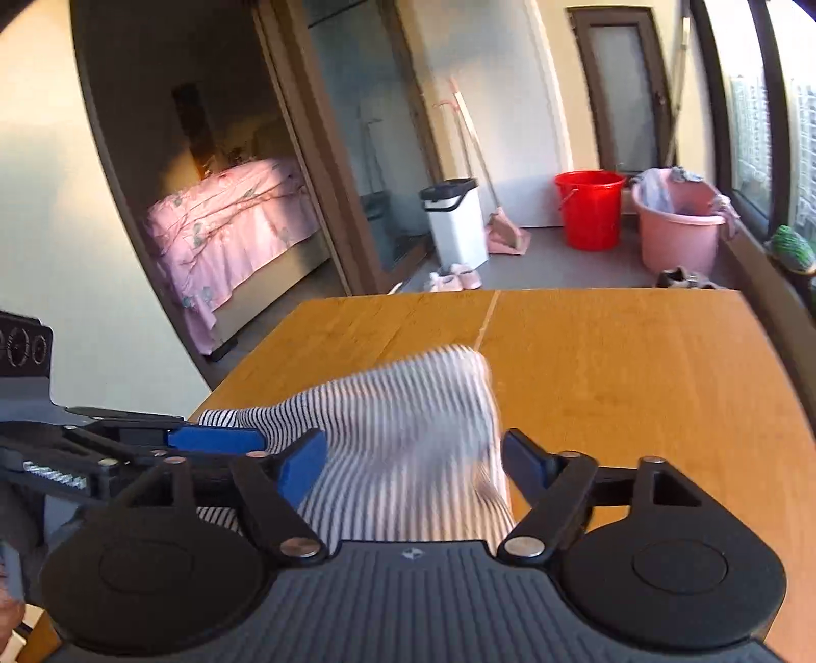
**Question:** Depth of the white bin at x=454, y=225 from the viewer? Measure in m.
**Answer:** It's roughly 1.525 m from the lens.

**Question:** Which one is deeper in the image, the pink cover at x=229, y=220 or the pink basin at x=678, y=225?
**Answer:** The pink cover, by depth.

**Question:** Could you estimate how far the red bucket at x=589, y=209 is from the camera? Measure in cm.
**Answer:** Approximately 146.1 cm.

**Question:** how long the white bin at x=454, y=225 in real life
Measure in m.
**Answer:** Looks like 0.371 m.

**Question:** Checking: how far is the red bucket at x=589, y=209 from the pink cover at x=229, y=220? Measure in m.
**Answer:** The distance is about 1.572 m.

